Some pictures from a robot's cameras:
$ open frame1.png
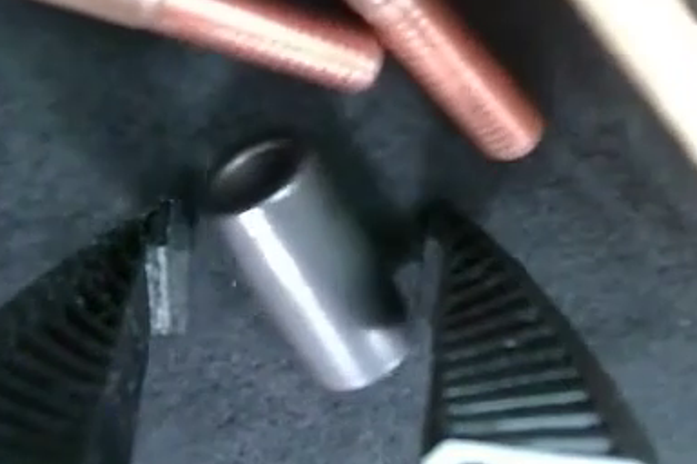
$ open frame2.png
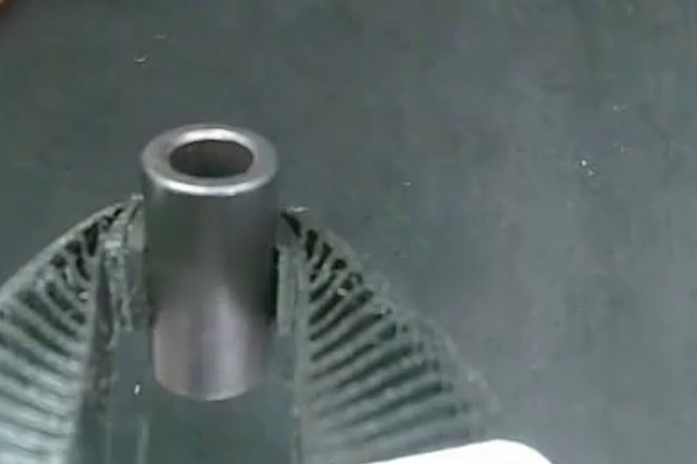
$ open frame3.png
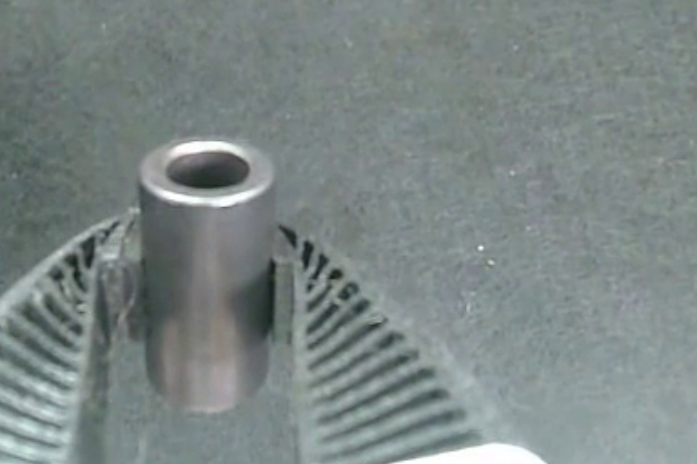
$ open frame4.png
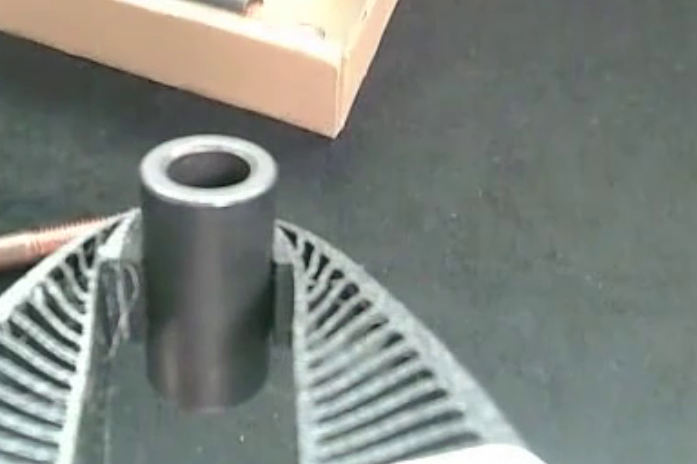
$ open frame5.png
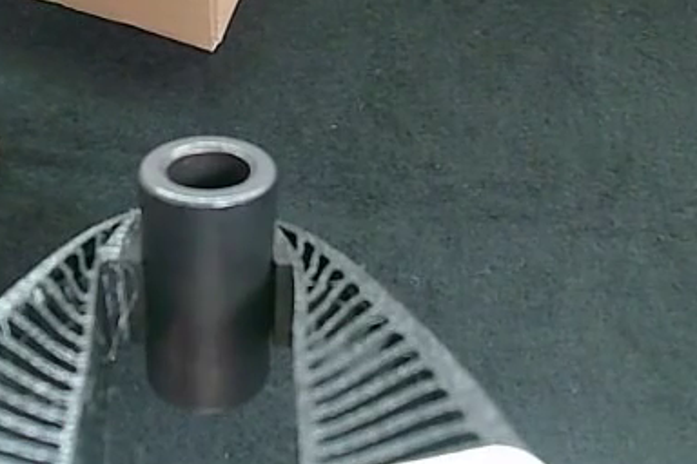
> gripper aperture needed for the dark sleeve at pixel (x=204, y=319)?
Roughly 1.9 centimetres.
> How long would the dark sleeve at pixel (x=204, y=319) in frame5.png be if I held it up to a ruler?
Roughly 4.2 centimetres.
